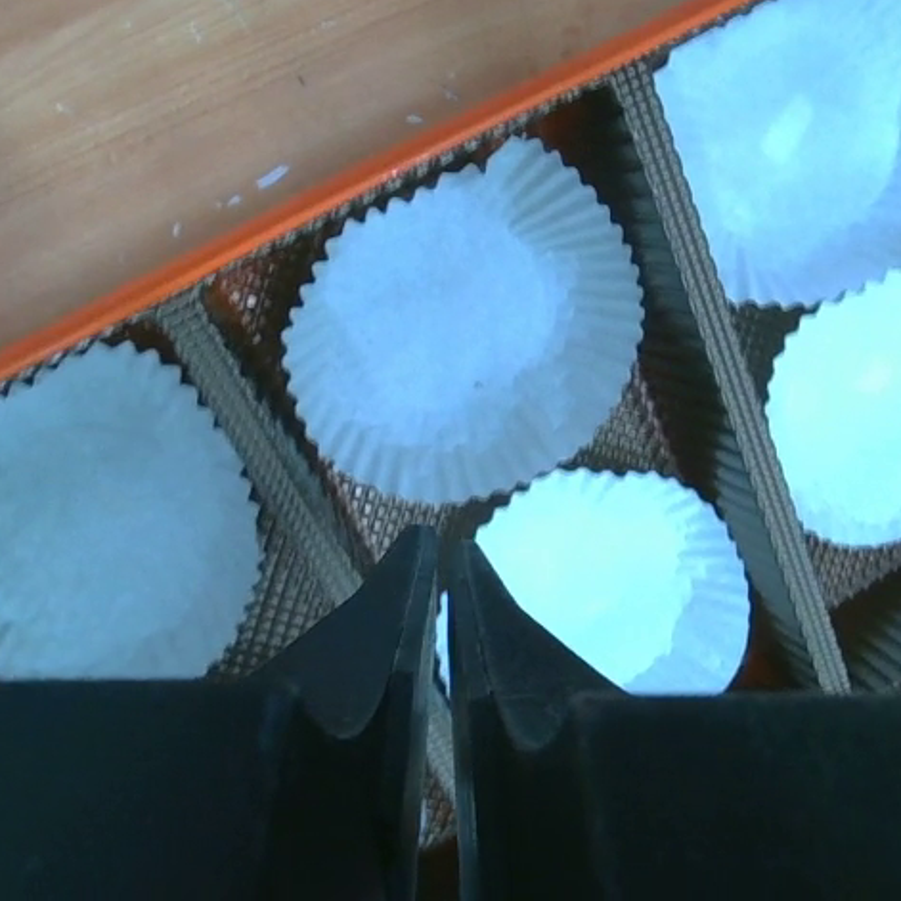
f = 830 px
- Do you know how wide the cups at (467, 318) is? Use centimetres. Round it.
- 9 centimetres.
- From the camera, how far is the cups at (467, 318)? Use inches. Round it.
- 8 inches.
